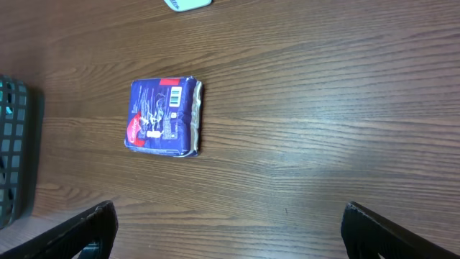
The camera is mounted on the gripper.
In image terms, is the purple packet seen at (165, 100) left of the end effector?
Yes.
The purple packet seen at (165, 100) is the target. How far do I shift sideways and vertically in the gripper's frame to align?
4.1in to the left and 1.8in down.
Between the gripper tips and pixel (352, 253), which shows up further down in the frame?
Pixel (352, 253).
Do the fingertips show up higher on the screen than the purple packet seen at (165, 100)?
No.
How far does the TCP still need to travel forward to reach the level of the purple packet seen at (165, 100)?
11.6in.
